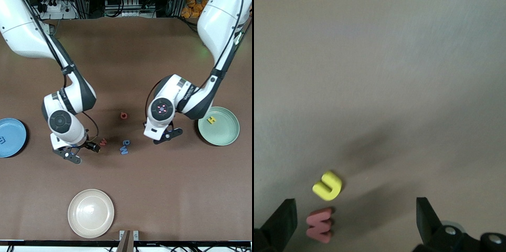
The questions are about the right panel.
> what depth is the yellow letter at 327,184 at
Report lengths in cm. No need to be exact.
roughly 20 cm
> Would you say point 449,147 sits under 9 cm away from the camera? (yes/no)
no
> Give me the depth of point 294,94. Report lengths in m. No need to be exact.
roughly 0.19 m
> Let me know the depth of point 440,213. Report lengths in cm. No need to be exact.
roughly 22 cm
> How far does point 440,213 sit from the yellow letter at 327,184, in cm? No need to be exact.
roughly 12 cm
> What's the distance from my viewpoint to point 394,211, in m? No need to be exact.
roughly 0.21 m
